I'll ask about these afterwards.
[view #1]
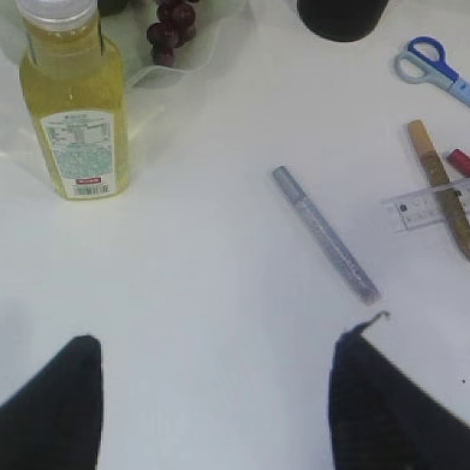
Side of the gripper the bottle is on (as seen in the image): left
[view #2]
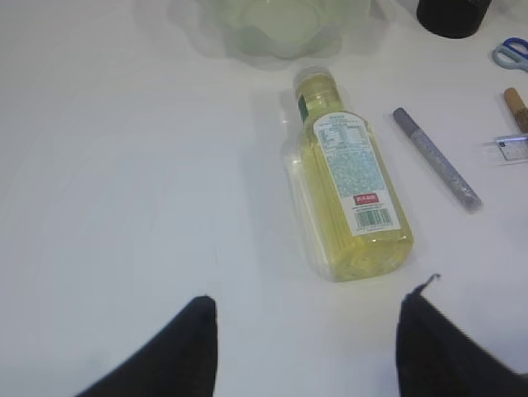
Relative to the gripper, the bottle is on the right.
